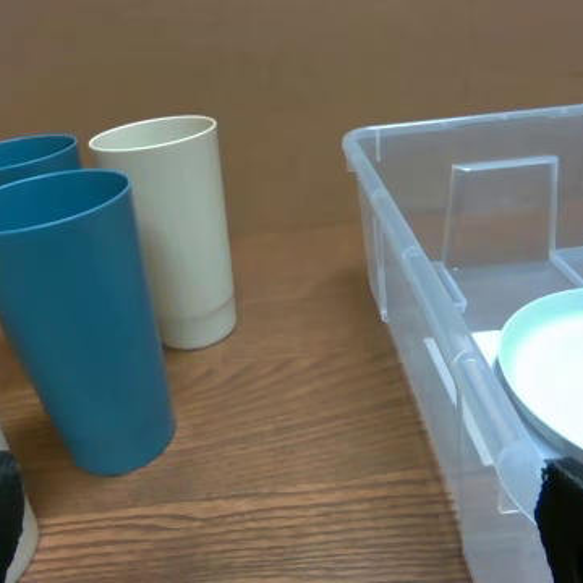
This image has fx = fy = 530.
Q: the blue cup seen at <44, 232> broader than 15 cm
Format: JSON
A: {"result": false}
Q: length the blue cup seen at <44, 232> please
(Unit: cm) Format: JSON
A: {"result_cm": 17.9}
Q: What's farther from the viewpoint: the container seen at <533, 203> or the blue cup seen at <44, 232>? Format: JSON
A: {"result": "container"}
